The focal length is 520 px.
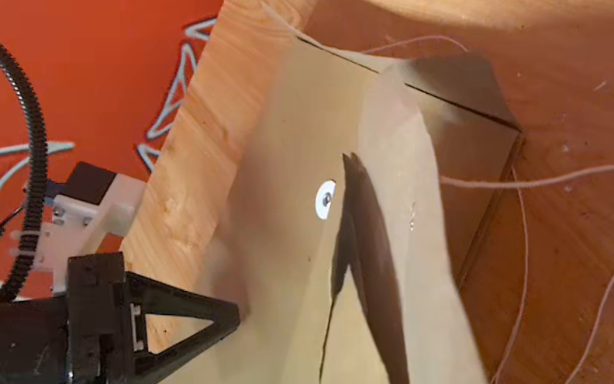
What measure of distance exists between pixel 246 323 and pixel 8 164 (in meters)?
0.333

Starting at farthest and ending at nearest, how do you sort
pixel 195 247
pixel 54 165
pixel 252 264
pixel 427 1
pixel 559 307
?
pixel 54 165
pixel 195 247
pixel 252 264
pixel 427 1
pixel 559 307

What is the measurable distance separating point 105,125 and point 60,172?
0.208 feet

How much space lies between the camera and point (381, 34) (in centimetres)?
34.9

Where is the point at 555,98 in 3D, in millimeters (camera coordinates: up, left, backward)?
(43, -122, -235)

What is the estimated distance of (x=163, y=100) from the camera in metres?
0.633

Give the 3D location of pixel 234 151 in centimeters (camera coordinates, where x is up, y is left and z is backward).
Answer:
(3.5, 5.8, -47.7)

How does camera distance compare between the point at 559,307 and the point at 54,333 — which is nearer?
the point at 559,307

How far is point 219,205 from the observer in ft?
1.575

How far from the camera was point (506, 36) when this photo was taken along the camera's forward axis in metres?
0.265

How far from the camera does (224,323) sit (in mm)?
397

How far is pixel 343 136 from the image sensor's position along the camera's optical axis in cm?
35.6

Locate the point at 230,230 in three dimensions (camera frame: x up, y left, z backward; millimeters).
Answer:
(-27, 56, -448)

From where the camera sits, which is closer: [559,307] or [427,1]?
[559,307]

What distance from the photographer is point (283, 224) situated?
1.288 ft

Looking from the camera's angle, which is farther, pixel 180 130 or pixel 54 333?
pixel 180 130

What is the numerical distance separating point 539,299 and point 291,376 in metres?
0.173

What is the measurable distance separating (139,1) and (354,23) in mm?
294

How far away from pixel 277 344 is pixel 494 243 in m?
0.176

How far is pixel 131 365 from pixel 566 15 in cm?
30.8

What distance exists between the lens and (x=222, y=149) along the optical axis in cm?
49.4

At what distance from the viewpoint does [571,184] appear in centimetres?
22.1

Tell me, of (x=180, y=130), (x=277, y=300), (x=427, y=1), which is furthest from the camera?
(x=180, y=130)
